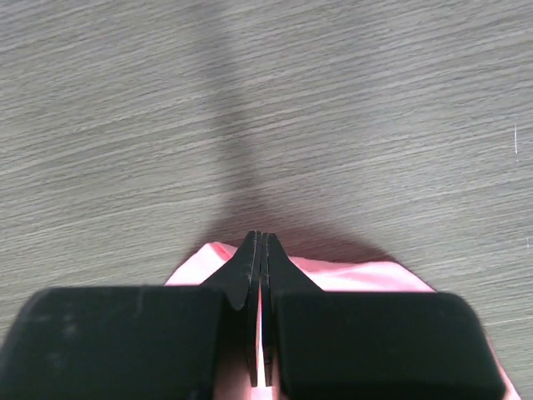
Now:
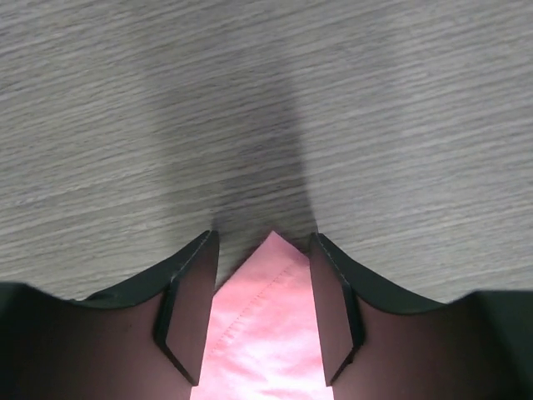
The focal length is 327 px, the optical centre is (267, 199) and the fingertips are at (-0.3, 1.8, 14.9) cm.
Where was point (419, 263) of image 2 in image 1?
[387, 185]
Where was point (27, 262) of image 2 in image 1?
[77, 180]
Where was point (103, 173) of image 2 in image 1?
[141, 107]
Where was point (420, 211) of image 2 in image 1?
[386, 140]
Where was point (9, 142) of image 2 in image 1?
[71, 81]
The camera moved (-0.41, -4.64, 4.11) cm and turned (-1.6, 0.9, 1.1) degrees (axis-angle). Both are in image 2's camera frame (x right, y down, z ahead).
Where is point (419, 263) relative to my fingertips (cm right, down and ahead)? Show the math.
Same point in image 1: (387, 185)
Lens distortion: small
Corrected for the turn = (387, 185) rotated by (1.6, -0.9, -1.1) degrees = (381, 174)
Disparity in y = 174 - 263 = -89 px
Pixels from centre = 174 - 199 = -25 px
Depth = (focal length * move down - pixels from centre * move ahead) / disparity = (327 * (-4.64) - (-25) * 4.11) / (-89) = (-1517.28 - (-102.75)) / (-89) = -1414.53 / (-89) = 15.9 cm
Right of the camera = (x - centre x) * depth / focal length = (419 - 267) * 15.9 / 327 = 7.4 cm
Down from the camera = (y - centre y) * depth / focal length = (263 - 199) * 15.9 / 327 = 3.1 cm
From the fingertips = (right, down, depth) - fingertips = (7.4, 3.1, 15.9) - (-0.3, 1.8, 14.9) = (7.7, 1.3, 1.0) cm
Between the fingers? no
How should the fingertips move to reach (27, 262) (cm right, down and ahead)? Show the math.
Same point in image 1: (77, 180)
Lens distortion: small
Corrected for the turn = (77, 180) rotated by (1.6, -0.9, -1.1) degrees = (69, 174)
Disparity in y = 174 - 262 = -88 px
Pixels from centre = 174 - 199 = -25 px
Depth = (focal length * move down - pixels from centre * move ahead) / disparity = (327 * (-4.64) - (-25) * 4.11) / (-88) = (-1517.28 - (-102.75)) / (-88) = -1414.53 / (-88) = 16.1 cm
Right of the camera ~ -12.0 cm
Down from the camera ~ 3.1 cm
From the fingertips = (right, down, depth) - fingertips = (-12.0, 3.1, 16.1) - (-0.3, 1.8, 14.9) = (-11.7, 1.3, 1.2) cm
Between the fingers? no
